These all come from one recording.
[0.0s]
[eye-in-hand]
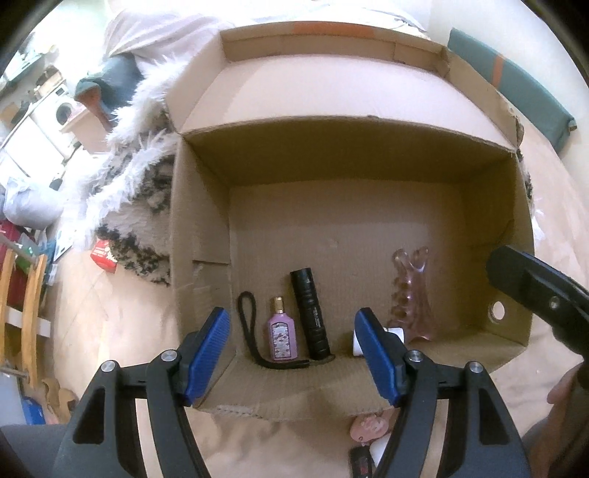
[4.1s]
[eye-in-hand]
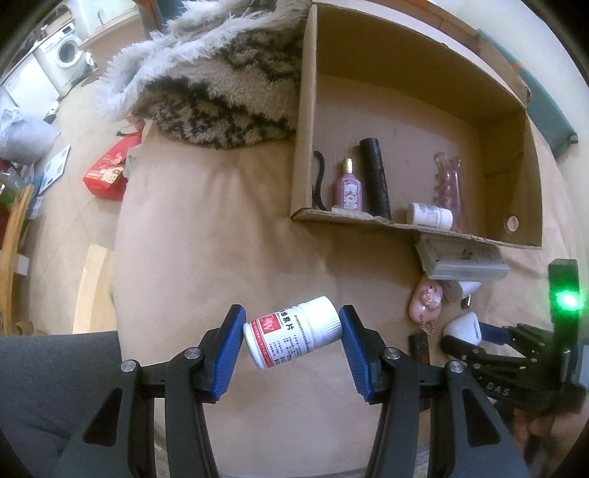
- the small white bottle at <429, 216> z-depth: 19 centimetres
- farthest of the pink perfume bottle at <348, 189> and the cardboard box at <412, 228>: the pink perfume bottle
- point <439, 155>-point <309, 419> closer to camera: point <309, 419>
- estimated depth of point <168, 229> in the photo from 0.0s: 19 centimetres
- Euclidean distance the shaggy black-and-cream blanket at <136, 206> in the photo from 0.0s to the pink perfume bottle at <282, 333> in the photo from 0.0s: 19 centimetres
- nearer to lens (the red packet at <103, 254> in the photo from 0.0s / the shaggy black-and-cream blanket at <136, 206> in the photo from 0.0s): the shaggy black-and-cream blanket
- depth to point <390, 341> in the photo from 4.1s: 18 centimetres
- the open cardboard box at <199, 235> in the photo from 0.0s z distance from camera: 15 centimetres
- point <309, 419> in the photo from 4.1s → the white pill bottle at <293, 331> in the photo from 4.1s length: 12 centimetres
